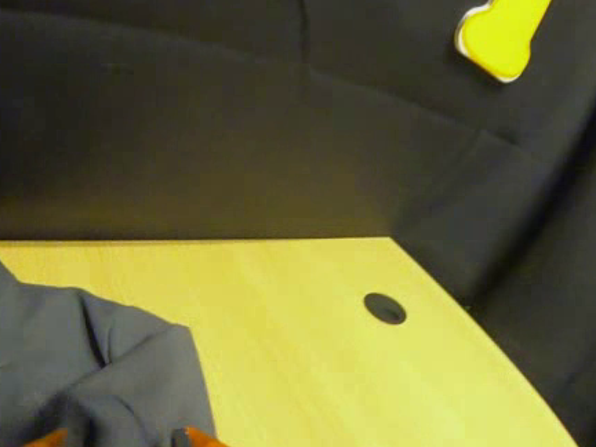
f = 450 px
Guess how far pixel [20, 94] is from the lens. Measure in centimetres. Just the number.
21.4
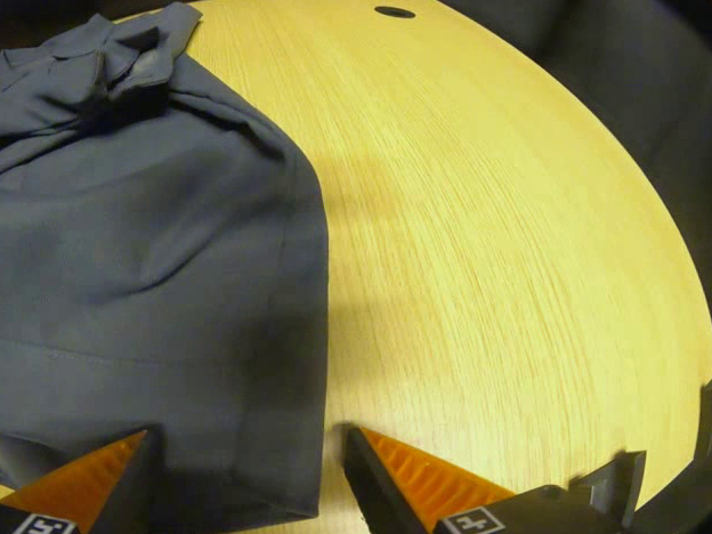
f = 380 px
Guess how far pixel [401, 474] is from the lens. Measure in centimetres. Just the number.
10.5
